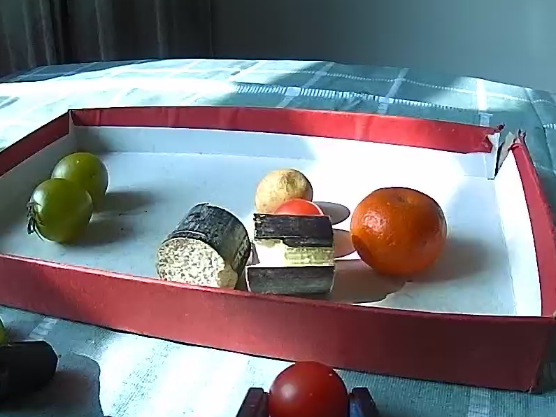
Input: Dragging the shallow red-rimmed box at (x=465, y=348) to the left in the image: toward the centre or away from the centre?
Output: toward the centre
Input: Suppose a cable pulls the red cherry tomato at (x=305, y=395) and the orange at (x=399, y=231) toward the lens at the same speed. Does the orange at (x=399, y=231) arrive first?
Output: no
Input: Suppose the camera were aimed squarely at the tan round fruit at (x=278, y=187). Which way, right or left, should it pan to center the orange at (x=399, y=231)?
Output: right
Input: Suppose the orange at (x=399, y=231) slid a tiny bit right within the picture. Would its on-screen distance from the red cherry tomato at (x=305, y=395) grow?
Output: yes
